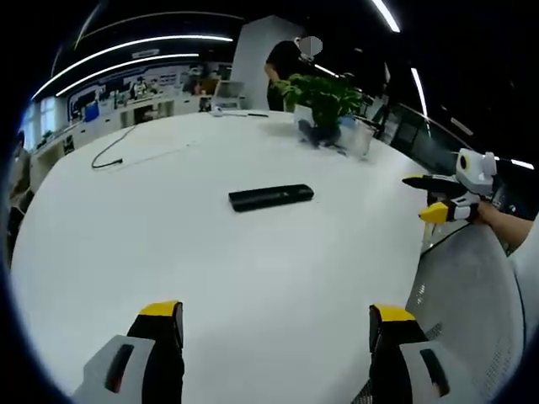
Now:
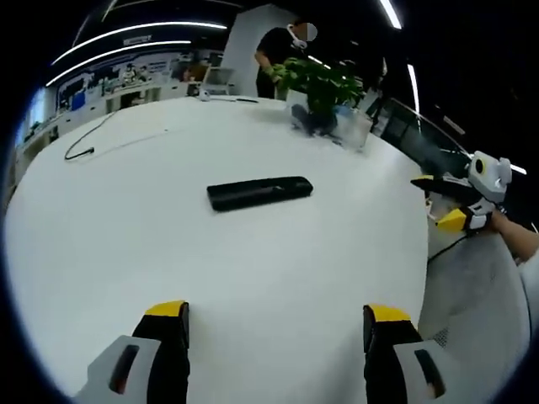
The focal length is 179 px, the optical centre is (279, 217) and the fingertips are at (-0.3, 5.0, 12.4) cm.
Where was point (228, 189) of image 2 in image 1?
[236, 197]
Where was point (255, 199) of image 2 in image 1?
[259, 204]
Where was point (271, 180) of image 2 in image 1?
[276, 188]
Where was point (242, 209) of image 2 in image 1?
[252, 212]
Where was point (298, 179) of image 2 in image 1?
[301, 187]
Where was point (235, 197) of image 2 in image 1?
[242, 203]
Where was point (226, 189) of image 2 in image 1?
[234, 197]
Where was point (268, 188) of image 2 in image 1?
[273, 195]
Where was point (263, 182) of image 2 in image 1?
[268, 190]
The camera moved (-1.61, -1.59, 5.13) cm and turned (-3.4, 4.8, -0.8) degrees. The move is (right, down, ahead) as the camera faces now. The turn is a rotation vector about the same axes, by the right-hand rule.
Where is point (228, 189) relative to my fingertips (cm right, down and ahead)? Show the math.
Same point in image 1: (236, 197)
Lens distortion: small
Without the rotation = (236, 197) rotated by (3.4, -4.8, 0.8) degrees = (220, 185)
Parallax in x = 220 − 228 = -8 px, too small to triangulate
Estimated depth ≈ 21.2 cm
Right of the camera ≈ -6.3 cm
Down from the camera ≈ -3.4 cm
From the fingertips = (right, down, depth) − fingertips = (-6.3, -3.4, 21.2) − (-0.3, 5.0, 12.4) = (-6.0, -8.4, 8.8) cm
Would closing now pinch that exact spot? no
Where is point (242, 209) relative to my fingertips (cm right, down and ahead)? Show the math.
Same point in image 1: (252, 212)
Lens distortion: small
Without the rotation = (252, 212) rotated by (3.4, -4.8, 0.8) degrees = (236, 201)
Parallax in y = 201 − 209 = -8 px, too small to triangulate
Estimated depth ≈ 21.3 cm
Right of the camera = (x − centre x) × depth / focal length = (242 − 279) × 21.3 / 179 = -4.4 cm
Down from the camera = (y − centre y) × depth / focal length = (209 − 217) × 21.3 / 179 = -1.0 cm
From the fingertips = (right, down, depth) − fingertips = (-4.4, -1.0, 21.3) − (-0.3, 5.0, 12.4) = (-4.1, -6.0, 8.9) cm
Would closing now pinch that exact spot? no
